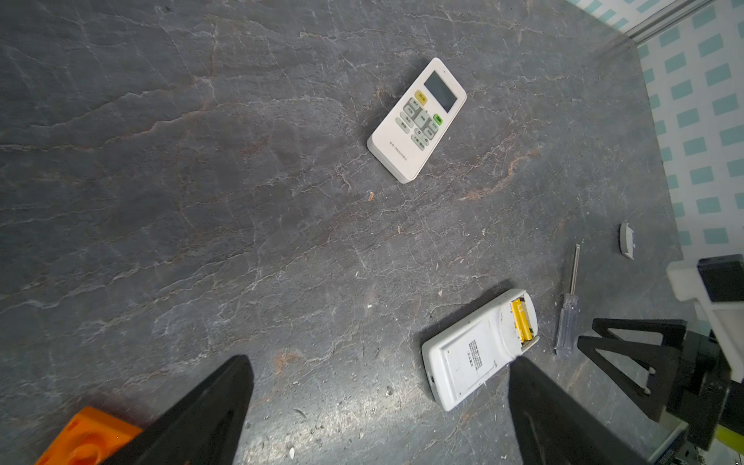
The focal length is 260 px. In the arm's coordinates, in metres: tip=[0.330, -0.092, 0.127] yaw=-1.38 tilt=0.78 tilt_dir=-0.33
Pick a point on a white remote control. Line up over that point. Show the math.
White remote control: at (409, 133)
Where the gripper would land: (306, 325)
Offset right in the image ≈ 0.083 m
Offset up in the image ≈ 0.158 m
Image right, in the arm's axes = (cos(yaw), sin(yaw)) = (cos(-1.38), sin(-1.38)) = (0.190, -0.982)
Image up, in the arm's axes = (-sin(yaw), cos(yaw)) = (0.982, 0.190)
Move = offset right × image right + offset up × image up = 0.083 × (0.190, -0.982) + 0.158 × (0.982, 0.190) = (0.171, -0.051) m
Target = tip + move = (0.330, -0.092) + (0.171, -0.051) = (0.501, -0.143) m
Length of the move = √(0.171² + (-0.051)²) = 0.178 m
Lined up before the move (within 0.02 m)? 0.178 ≥ 0.02, so no
